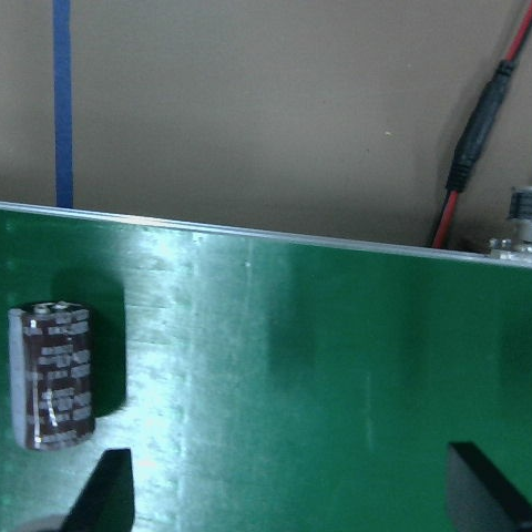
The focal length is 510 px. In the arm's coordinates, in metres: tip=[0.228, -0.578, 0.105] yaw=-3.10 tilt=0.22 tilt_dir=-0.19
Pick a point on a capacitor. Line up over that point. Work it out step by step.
Capacitor: pixel (49, 333)
Going straight down, the gripper lands at: (299, 418)
Gap right in the image ~ -0.092 m
Gap up in the image ~ 0.034 m
Image right, in the arm's axes = (cos(yaw), sin(yaw)) = (cos(-3.10), sin(-3.10)) = (-0.999, -0.042)
Image up, in the arm's axes = (-sin(yaw), cos(yaw)) = (0.042, -0.999)
Move = gap right * image right + gap up * image up = -0.092 * (-0.999, -0.042) + 0.034 * (0.042, -0.999) = (0.093, -0.030) m
New position = tip + move = (0.228, -0.578) + (0.093, -0.030) = (0.321, -0.608) m
Distance to move = sqrt(0.093**2 + (-0.030)**2) = 0.098 m
Already lined up (within 0.02 m)? 0.098 >= 0.02, so no
